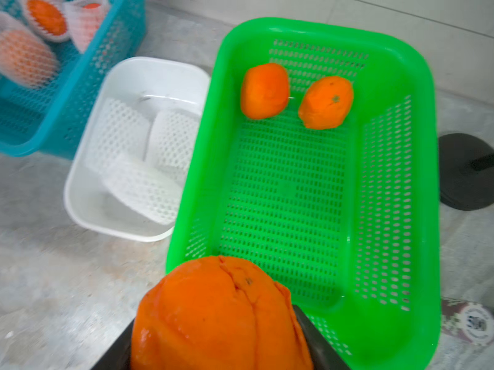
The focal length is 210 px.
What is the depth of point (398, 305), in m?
0.22
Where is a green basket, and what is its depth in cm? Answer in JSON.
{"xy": [314, 26], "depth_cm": 28.0}
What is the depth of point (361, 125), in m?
0.34
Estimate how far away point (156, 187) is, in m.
0.28
